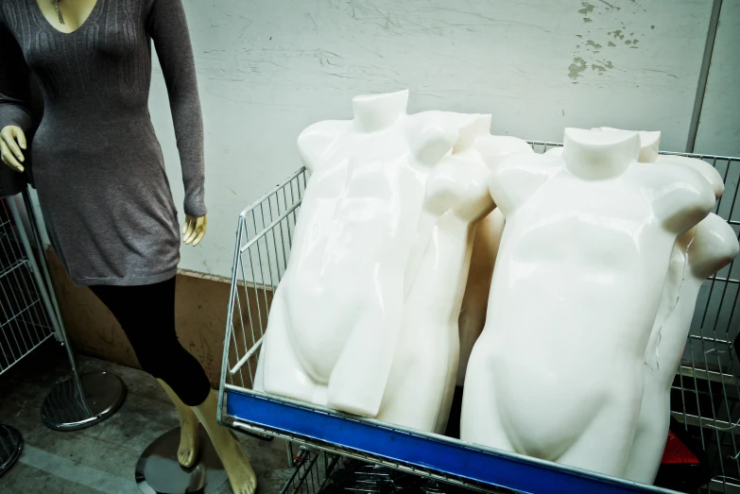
Which is nearer to us in this shot, the headless mannequin @ column 576, row 299 or the black tights?
the headless mannequin
Find the real distance, not the image one, between the spot at pixel column 202, row 44 and the headless mannequin @ column 576, row 299.
135 cm
Say which is more distant from the camera: the spot at pixel column 238, row 29 or the spot at pixel column 270, row 412.
the spot at pixel column 238, row 29
Could you tell me how far apart the black tights @ column 157, row 336 and the spot at pixel column 656, row 172 really are?
128 cm
How much distance lies between the spot at pixel column 270, row 412 and the spot at pixel column 238, row 29, point to point?
116 cm
Could you estimate how far the spot at pixel column 656, row 172 is from the camera?
139 cm
The spot at pixel column 202, row 44 is how far from the camera?
212 cm
